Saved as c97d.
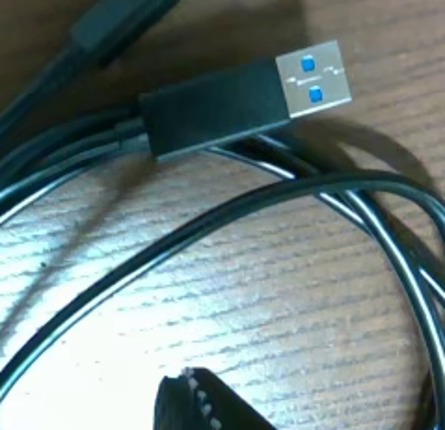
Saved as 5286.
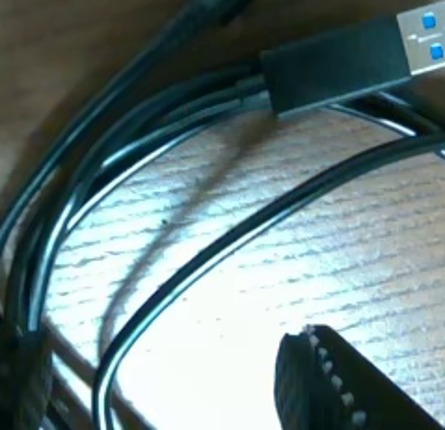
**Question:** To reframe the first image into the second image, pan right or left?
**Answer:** left

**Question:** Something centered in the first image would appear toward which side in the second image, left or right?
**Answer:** right

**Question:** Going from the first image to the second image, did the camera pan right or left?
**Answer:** left

